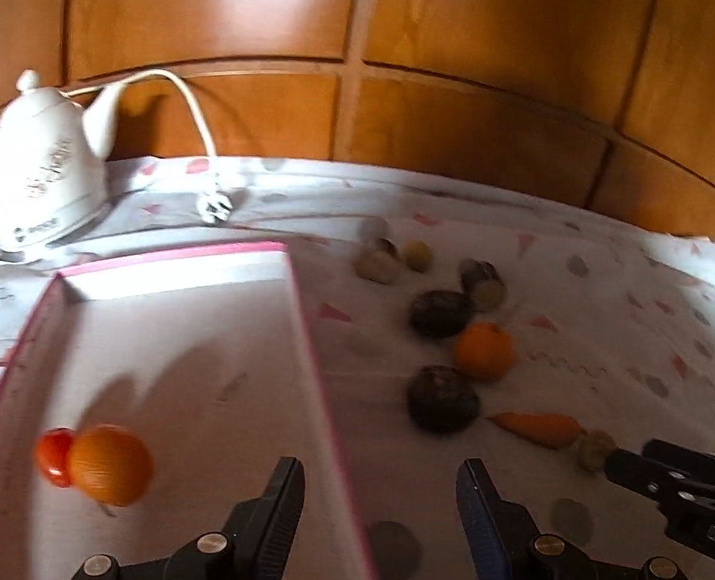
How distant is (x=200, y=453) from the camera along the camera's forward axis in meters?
0.17

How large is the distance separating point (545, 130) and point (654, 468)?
1.557 feet

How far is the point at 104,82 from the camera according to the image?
1.279 feet

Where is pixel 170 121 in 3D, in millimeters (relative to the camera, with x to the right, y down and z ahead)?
(-236, -224, 438)

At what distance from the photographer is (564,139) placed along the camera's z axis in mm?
485

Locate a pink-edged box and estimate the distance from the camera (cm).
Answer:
[230,363], 22.5 cm

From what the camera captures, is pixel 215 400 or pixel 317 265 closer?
pixel 215 400

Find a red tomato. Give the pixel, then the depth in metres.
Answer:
(52,456), 0.134 metres

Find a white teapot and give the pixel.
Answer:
[41,169]

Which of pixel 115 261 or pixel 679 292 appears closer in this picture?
pixel 115 261

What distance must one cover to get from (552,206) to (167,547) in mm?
579

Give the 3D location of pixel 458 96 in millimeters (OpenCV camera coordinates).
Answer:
(123, -251, 455)

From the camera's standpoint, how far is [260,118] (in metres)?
0.46

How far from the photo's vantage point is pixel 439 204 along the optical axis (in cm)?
47.2

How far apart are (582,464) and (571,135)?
471 mm

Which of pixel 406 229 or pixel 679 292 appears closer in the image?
pixel 406 229

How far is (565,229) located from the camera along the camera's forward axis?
489 mm

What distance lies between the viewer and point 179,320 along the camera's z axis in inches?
9.93

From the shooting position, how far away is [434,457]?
0.635 ft

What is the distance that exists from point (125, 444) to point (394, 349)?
0.18 meters

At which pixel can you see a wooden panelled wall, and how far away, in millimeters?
(447, 39), 409 millimeters
